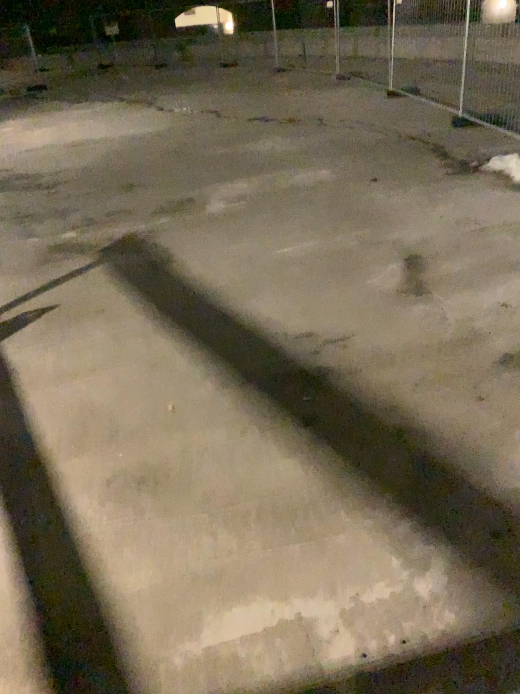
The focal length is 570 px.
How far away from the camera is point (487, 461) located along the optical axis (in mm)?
2523

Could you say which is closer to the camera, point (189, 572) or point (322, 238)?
point (189, 572)

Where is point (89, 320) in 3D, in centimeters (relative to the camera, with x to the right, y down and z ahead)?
(-114, -13, 388)

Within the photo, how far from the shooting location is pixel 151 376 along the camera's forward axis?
3.27 meters

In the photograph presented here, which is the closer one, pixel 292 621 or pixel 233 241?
pixel 292 621

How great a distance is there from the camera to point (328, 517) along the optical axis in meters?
2.34

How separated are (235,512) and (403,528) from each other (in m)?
0.68

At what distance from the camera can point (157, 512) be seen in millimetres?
2434

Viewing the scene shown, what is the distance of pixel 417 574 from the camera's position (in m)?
2.09

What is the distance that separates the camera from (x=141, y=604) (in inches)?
81.2

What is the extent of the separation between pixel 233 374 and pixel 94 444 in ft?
2.77

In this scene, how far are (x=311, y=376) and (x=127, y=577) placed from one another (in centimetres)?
144

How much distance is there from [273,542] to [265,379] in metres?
1.08

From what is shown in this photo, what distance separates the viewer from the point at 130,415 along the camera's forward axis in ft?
9.84

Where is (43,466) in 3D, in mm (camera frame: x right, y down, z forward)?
(-1016, 597, 2711)

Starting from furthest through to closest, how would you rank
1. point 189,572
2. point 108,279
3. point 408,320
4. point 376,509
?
point 108,279 > point 408,320 > point 376,509 > point 189,572

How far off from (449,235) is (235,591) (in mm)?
3566

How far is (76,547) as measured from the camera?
2305 millimetres

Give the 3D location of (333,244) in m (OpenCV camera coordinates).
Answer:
(0.61, -0.78, 4.73)

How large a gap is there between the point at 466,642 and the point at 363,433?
1039 millimetres

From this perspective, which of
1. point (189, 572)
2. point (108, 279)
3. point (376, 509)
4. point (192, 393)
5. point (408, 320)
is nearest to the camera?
point (189, 572)

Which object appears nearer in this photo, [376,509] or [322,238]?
[376,509]

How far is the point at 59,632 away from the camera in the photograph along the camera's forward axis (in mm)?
2002
